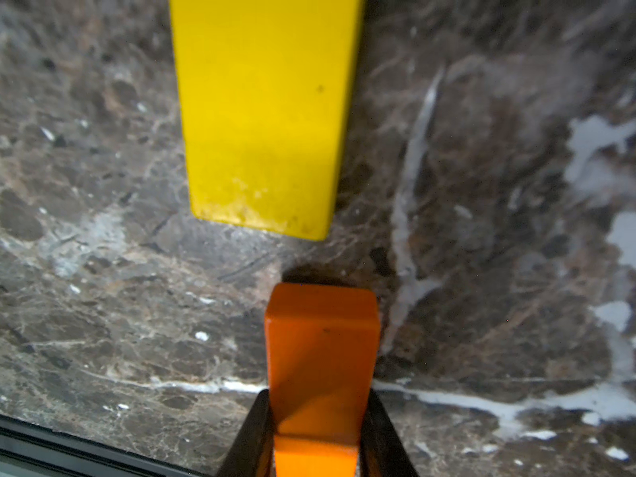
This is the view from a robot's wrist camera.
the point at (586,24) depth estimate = 4.7 cm
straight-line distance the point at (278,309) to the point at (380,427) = 4.1 cm
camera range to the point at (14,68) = 6.5 cm
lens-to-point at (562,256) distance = 6.4 cm
